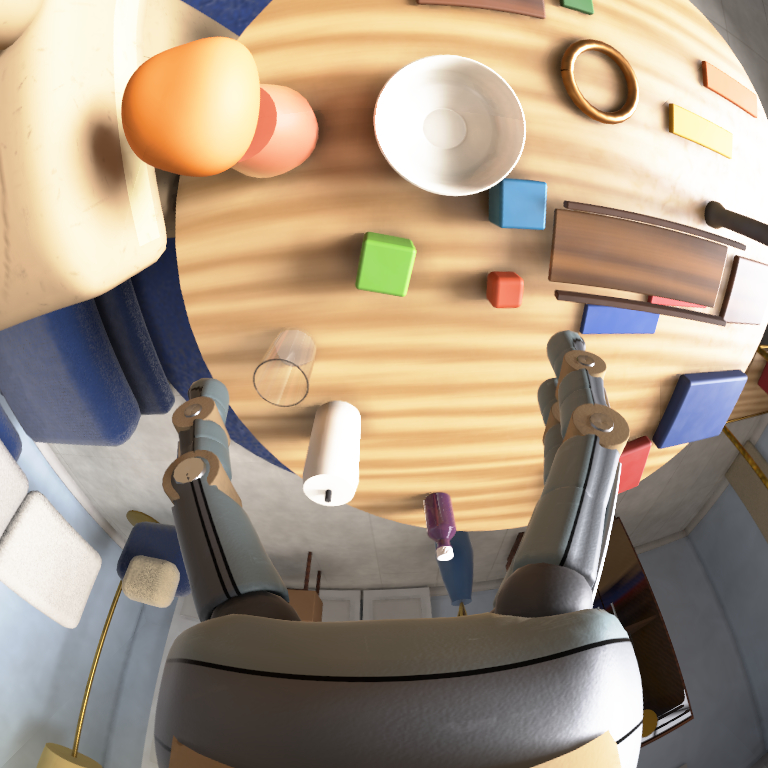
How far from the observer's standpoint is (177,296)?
1.174 meters

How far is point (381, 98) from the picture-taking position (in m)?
0.252

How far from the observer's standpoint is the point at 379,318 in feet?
1.448

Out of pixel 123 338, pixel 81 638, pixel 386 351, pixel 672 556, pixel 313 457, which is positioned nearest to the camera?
pixel 313 457

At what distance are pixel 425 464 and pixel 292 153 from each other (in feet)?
1.657

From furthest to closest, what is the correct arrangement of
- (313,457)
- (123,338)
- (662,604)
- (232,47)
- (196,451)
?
1. (662,604)
2. (123,338)
3. (313,457)
4. (232,47)
5. (196,451)

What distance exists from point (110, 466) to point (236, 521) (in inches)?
99.41

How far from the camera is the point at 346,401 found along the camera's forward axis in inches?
20.29

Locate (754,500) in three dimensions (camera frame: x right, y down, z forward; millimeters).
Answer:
(3109, 978, 1644)

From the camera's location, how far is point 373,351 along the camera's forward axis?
468mm

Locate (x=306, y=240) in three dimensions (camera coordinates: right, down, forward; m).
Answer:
(-0.091, -0.168, 0.381)

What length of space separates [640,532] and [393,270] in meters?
3.460

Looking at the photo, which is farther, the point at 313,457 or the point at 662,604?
the point at 662,604

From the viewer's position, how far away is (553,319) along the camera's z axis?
0.441 m

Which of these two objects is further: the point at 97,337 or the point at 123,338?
the point at 123,338

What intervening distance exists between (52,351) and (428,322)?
4.186 ft

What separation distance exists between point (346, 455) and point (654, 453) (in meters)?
0.683

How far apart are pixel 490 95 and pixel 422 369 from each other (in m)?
0.359

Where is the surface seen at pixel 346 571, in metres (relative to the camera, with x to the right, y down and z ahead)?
(-0.288, 1.441, 2.432)

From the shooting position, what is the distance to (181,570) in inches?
61.90

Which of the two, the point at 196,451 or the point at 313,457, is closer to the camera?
the point at 196,451

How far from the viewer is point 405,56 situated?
0.259 metres

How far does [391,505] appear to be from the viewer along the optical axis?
26.10 inches
